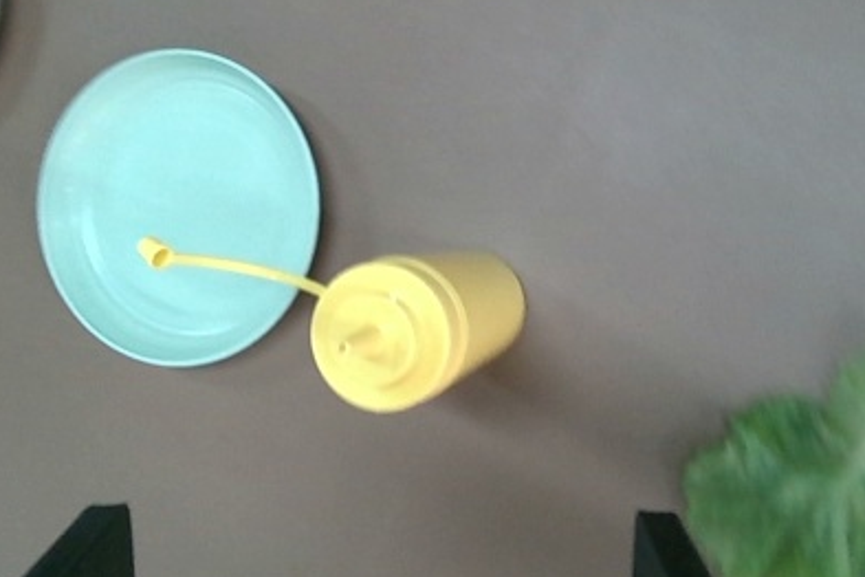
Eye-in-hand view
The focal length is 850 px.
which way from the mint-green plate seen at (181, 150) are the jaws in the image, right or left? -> right
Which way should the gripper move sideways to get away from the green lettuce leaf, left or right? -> left
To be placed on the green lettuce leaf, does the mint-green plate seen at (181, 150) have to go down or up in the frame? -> down
